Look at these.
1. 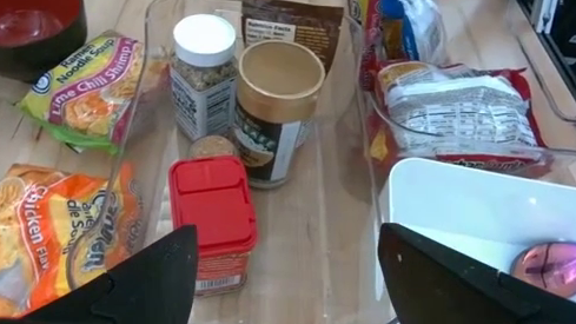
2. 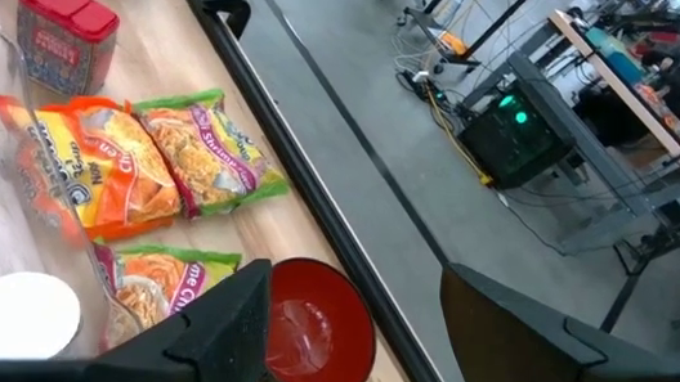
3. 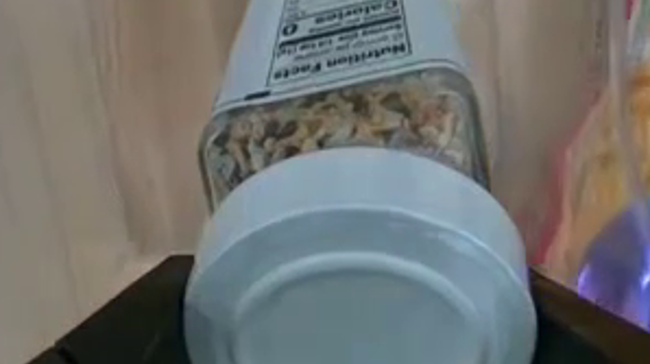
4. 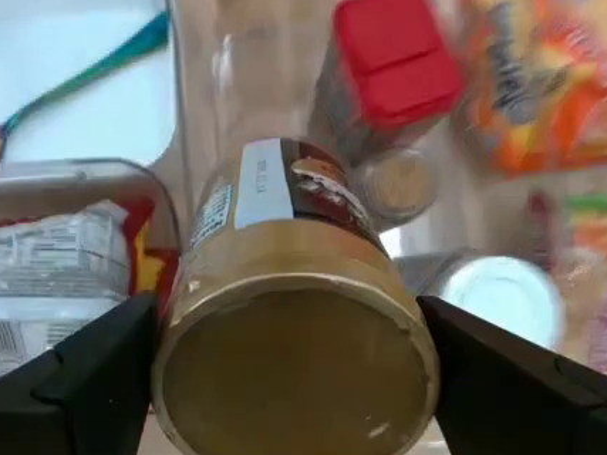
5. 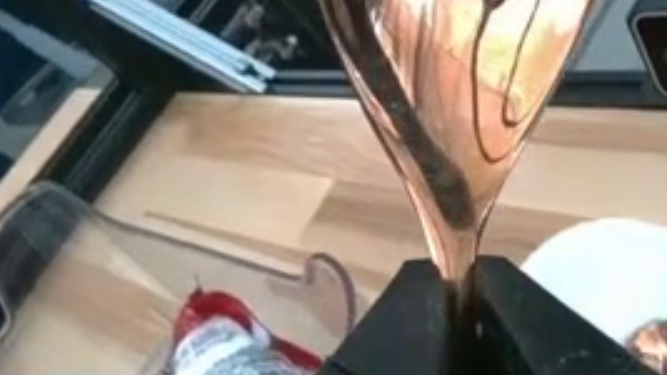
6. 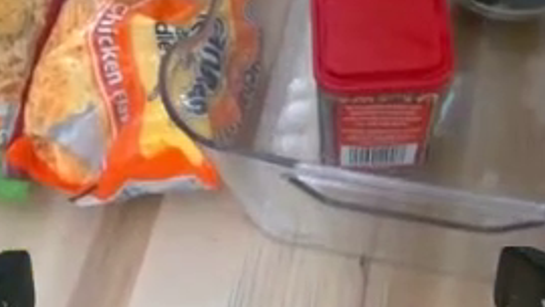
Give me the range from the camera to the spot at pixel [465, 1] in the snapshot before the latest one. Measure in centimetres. 10.4
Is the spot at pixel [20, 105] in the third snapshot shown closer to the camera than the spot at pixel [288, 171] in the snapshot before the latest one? yep
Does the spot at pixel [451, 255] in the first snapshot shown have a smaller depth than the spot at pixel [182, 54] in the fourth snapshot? yep
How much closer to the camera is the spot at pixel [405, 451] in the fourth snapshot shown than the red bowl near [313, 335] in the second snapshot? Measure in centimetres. 25.3
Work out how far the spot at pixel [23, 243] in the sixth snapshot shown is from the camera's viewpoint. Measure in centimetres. 30.4
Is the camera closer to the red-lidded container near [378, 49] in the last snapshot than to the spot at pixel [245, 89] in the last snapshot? yep
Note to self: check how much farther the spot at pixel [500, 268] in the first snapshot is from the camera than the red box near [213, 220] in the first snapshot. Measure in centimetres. 10.4
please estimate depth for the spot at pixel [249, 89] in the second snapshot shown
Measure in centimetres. 52.2
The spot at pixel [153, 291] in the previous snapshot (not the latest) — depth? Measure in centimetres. 47.3
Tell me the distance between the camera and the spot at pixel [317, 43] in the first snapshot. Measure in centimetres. 30.6
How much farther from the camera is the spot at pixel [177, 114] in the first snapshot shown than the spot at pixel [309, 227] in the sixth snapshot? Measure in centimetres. 5.8
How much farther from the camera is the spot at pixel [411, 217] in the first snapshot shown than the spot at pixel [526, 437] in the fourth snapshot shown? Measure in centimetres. 25.1
